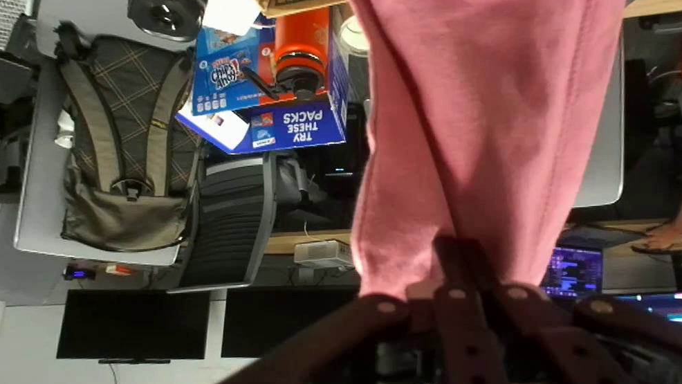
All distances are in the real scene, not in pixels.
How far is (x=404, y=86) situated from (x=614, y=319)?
0.094m

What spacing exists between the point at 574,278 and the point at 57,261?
7.650 ft

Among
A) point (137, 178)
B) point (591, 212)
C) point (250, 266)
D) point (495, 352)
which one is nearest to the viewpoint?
point (495, 352)

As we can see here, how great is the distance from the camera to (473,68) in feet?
0.522

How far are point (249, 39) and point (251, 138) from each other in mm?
208

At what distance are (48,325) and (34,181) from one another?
2.318 meters

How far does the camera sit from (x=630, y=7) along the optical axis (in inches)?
36.34

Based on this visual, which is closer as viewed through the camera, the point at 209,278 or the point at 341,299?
the point at 209,278

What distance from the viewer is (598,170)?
98.8cm

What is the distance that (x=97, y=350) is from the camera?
2.802 metres

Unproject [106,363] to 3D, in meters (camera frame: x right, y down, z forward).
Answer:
(-1.297, 0.955, 2.865)

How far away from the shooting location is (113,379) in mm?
3091

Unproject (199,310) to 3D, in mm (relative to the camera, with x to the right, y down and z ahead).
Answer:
(-774, 651, 2810)

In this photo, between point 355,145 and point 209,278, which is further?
point 355,145

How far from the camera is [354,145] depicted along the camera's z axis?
8.422 feet

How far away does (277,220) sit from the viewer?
92.55 inches

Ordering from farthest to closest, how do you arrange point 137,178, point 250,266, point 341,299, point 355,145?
point 341,299 → point 355,145 → point 250,266 → point 137,178

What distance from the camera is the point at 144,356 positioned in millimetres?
2760

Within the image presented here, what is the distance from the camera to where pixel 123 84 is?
1.395 metres

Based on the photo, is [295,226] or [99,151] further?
[295,226]

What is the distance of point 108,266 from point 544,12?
132.34 inches

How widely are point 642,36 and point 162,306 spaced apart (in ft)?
8.811

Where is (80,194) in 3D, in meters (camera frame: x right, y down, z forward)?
(-0.735, 0.007, 1.473)
